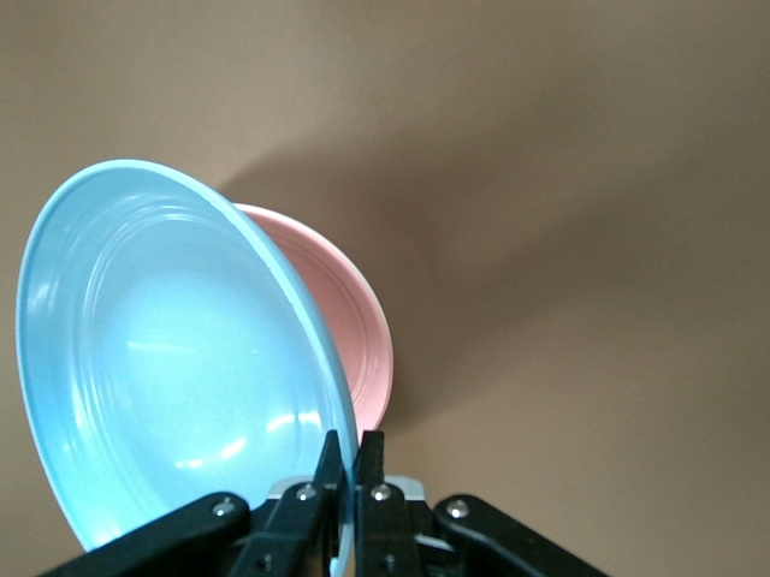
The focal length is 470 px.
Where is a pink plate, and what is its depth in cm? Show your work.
Location: (343, 326)
Edges: (288, 217), (386, 404)
Size in pixels = √((386 − 288)² + (404 − 217)²) = 211 px
True size ≈ 13.1 cm
Distance from the camera = focal length × true size ÷ size in pixels = 470 × 13.1 ÷ 211 = 29.2 cm
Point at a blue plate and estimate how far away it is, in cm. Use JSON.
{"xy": [169, 362], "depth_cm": 17.6}
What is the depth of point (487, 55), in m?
0.256
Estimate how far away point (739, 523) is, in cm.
33.9
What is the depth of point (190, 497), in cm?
18.0
